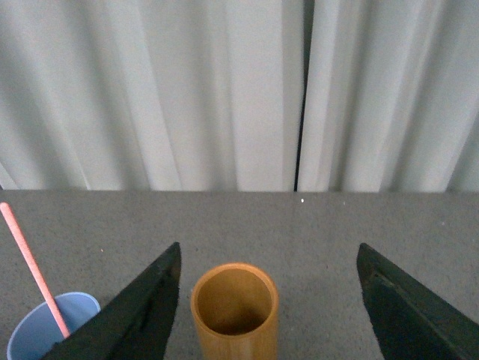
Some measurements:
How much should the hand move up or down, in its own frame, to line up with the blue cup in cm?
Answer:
20.8 down
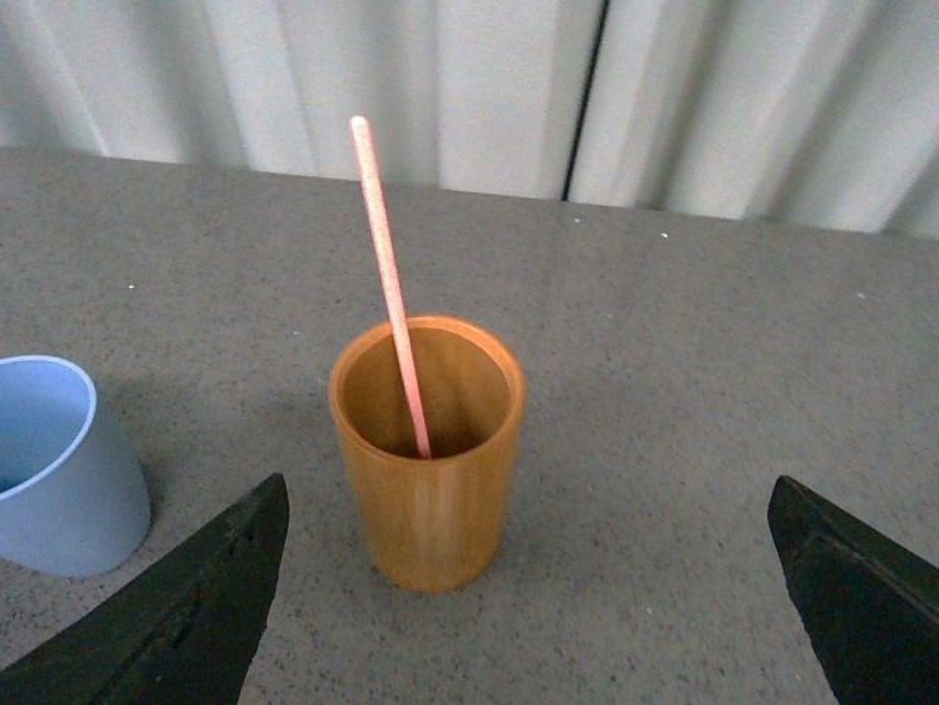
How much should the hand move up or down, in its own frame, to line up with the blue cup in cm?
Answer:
10.1 down
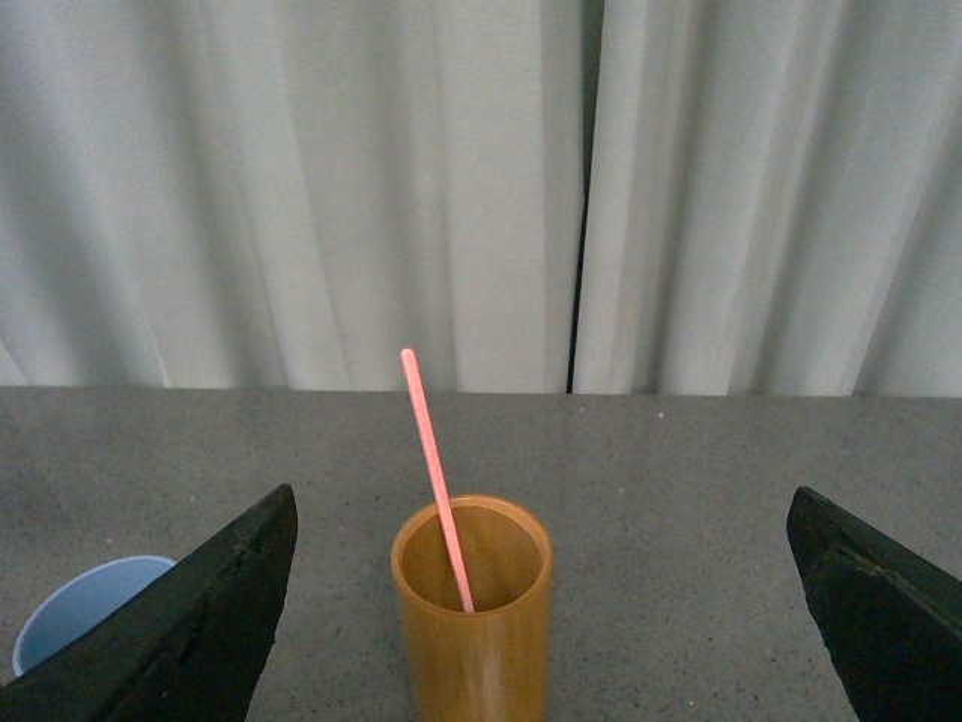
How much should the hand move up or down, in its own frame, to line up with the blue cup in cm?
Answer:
19.5 down
